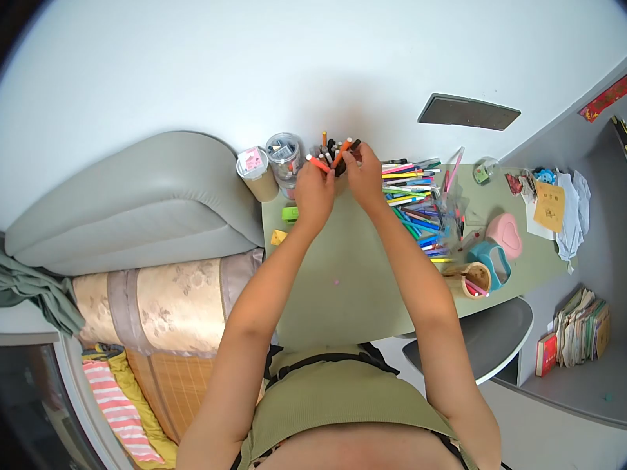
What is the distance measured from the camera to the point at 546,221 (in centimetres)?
56.0

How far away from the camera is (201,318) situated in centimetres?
74.9

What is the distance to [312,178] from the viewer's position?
16.44 inches

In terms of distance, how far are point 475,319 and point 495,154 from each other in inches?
21.28

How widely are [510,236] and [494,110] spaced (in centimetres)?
35.7

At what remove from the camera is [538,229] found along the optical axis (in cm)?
58.0

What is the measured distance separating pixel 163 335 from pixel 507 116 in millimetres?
1289

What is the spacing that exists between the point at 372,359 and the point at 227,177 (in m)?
0.46

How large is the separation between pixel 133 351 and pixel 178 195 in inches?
39.71

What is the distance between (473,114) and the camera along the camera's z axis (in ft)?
1.25

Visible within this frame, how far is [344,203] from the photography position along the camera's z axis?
23.66 inches

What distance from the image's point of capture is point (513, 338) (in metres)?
0.47

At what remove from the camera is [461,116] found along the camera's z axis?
389 millimetres

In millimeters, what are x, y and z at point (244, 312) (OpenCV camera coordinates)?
(-100, 109, 321)

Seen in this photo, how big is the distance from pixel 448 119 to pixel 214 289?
32.81 inches

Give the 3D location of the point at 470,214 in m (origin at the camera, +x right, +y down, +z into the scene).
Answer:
(0.456, -0.063, 0.596)

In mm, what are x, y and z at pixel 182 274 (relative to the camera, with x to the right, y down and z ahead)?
(-482, 141, 781)

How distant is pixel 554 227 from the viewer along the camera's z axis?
1.757ft
